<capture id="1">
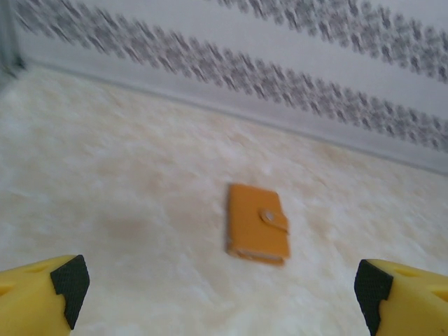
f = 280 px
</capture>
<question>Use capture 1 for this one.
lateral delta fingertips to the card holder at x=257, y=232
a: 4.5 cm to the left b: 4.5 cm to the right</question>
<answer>b</answer>
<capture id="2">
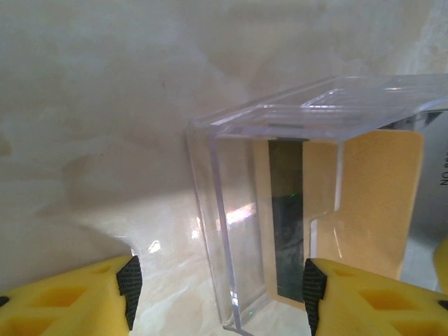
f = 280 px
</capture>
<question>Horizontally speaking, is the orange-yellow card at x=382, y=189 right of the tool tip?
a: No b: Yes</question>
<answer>b</answer>
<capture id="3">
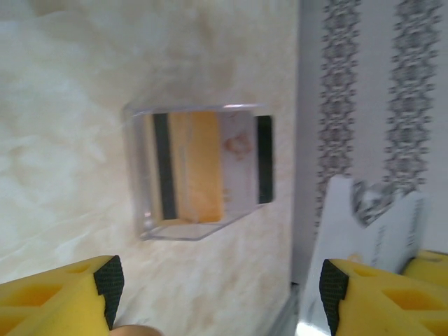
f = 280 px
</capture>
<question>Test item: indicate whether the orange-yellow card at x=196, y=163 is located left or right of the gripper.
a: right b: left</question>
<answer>b</answer>
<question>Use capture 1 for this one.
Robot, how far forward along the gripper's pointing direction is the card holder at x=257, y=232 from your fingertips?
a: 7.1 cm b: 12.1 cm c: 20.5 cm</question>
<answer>c</answer>
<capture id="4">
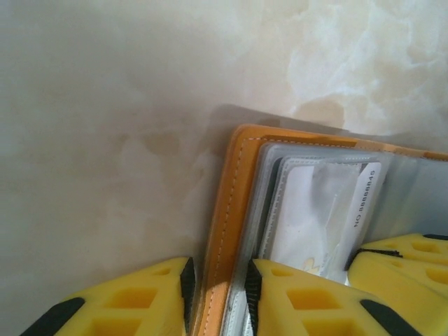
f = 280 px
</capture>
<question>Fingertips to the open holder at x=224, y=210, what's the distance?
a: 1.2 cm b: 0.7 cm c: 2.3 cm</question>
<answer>c</answer>
